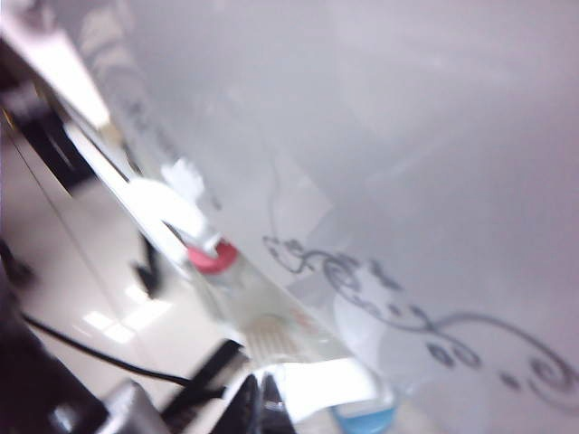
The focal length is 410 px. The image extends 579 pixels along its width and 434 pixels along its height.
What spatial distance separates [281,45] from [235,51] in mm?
13

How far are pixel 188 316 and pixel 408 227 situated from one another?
69.7 cm

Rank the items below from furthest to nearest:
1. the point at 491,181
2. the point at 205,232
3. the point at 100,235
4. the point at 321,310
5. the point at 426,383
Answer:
the point at 100,235 > the point at 205,232 > the point at 321,310 > the point at 426,383 > the point at 491,181

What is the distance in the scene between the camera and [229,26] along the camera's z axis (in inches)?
2.56

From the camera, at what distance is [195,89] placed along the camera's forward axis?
0.088 m

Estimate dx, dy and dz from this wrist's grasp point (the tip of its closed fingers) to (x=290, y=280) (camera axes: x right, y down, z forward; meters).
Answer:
(0.008, -0.019, 0.021)

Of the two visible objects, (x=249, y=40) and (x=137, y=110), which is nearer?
(x=249, y=40)

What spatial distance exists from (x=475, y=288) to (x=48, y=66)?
0.499 metres

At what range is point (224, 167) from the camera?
103mm

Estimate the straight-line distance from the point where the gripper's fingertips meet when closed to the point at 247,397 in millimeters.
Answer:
10

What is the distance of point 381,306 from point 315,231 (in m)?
0.021

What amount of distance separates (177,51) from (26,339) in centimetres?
17.8

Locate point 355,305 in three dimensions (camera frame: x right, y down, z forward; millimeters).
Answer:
(14, 21, 96)

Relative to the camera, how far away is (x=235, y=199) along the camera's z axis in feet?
0.367

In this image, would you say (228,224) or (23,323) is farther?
(23,323)

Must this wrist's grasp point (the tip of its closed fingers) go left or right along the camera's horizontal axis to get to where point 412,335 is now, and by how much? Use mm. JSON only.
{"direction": "right", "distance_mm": 33}

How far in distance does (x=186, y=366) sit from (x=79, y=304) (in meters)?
0.274

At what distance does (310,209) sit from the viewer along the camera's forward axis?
0.082m

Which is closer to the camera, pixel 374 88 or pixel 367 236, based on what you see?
pixel 374 88

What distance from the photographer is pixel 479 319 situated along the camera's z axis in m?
0.065

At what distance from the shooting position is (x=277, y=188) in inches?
3.43

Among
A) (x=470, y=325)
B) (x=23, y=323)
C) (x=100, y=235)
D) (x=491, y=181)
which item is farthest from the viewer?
(x=100, y=235)

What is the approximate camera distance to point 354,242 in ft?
0.258

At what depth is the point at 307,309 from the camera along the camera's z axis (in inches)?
4.92

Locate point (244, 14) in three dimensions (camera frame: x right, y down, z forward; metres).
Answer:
(-0.007, -0.029, 0.060)

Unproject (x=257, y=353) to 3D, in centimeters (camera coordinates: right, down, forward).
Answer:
(-3.1, 11.5, 34.5)

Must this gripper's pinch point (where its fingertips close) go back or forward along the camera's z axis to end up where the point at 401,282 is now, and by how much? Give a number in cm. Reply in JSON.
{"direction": "back", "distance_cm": 2.1}
